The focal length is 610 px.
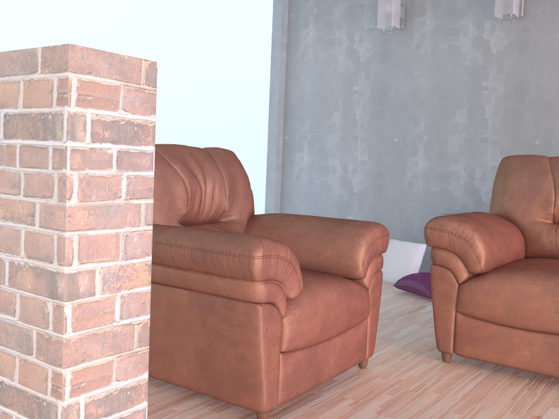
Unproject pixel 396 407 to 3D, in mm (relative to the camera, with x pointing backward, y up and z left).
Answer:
(-2192, -714, -423)

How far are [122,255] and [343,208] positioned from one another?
3.87 metres

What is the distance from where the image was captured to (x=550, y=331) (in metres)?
2.40

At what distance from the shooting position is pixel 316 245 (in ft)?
8.36

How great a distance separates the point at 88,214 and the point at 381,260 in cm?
167

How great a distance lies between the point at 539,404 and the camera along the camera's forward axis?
88.5 inches

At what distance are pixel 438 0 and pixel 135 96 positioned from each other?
12.4ft

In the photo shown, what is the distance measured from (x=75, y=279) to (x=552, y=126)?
12.0 ft

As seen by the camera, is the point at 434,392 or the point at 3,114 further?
the point at 434,392

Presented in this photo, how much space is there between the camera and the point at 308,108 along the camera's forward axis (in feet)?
16.8

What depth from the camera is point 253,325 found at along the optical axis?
1.93 meters

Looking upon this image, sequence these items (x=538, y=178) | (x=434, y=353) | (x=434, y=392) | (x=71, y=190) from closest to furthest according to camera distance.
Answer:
(x=71, y=190) < (x=434, y=392) < (x=434, y=353) < (x=538, y=178)

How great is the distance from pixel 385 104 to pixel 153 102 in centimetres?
370

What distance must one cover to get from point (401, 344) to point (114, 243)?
6.83 feet

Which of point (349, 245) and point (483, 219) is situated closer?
point (349, 245)

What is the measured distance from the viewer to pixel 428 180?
4.51 metres

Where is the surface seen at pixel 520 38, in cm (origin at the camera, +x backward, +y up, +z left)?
(-407, 117, -165)

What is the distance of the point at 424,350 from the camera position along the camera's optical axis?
2.87 meters

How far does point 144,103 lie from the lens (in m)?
1.20

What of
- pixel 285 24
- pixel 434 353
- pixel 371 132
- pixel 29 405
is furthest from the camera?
pixel 285 24

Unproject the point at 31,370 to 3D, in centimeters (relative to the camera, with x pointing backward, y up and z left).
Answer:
(-116, -30, 46)

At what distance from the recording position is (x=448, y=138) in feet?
14.5

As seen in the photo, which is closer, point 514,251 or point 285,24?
point 514,251
